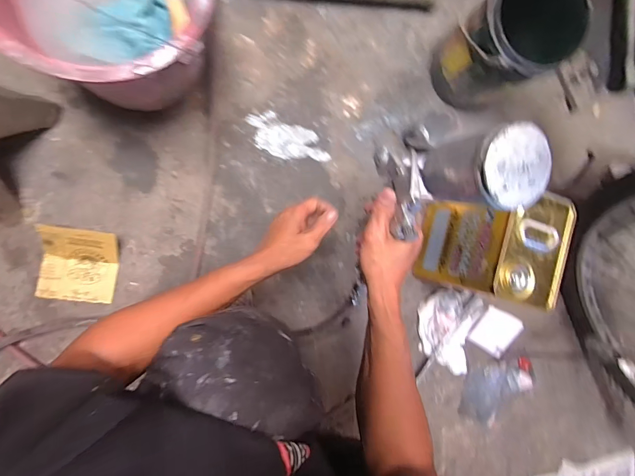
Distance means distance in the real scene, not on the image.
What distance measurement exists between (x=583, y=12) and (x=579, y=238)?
0.419 meters

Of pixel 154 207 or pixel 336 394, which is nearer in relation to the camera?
pixel 154 207

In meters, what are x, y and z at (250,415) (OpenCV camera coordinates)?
(-0.047, 0.126, 0.237)

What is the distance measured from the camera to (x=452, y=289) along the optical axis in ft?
2.309

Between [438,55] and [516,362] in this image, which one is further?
[516,362]

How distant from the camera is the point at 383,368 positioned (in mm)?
392

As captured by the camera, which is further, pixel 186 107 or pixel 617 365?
pixel 617 365

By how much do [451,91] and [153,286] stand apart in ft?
2.286

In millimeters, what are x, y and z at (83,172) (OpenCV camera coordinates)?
(-402, -112, 574)

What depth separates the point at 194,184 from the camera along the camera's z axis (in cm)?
62.1

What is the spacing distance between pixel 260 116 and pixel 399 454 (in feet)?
1.895

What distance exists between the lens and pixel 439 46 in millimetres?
697

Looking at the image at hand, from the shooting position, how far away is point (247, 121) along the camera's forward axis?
2.078ft

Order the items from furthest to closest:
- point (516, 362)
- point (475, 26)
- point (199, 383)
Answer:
point (516, 362), point (475, 26), point (199, 383)

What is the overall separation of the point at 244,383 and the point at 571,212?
0.518 m

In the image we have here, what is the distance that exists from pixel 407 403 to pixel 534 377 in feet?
1.927

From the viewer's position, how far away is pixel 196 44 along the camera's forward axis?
16.05 inches

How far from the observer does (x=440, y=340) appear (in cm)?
69.8

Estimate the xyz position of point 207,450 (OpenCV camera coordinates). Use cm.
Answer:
(-6.5, 12.6, 19.9)

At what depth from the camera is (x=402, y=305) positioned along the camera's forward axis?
2.332ft

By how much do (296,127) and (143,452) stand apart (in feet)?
1.930

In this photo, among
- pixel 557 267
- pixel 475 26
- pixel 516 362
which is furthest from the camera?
pixel 516 362

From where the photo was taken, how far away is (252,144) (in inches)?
25.21
